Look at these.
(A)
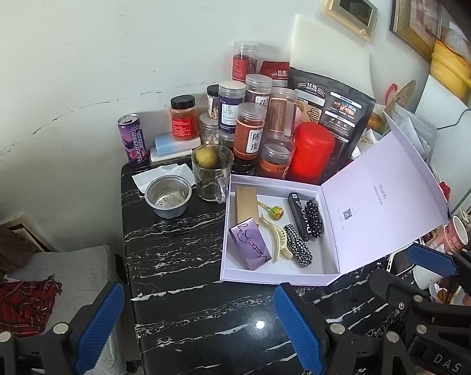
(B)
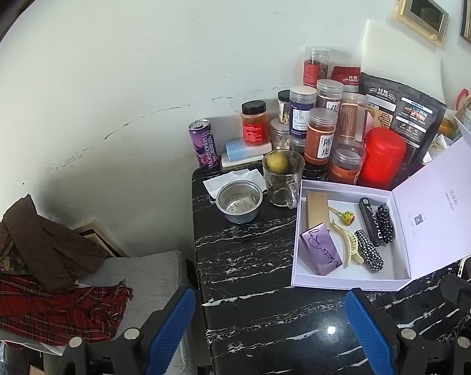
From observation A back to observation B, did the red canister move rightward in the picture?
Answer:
yes
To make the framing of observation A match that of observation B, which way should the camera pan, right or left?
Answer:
left
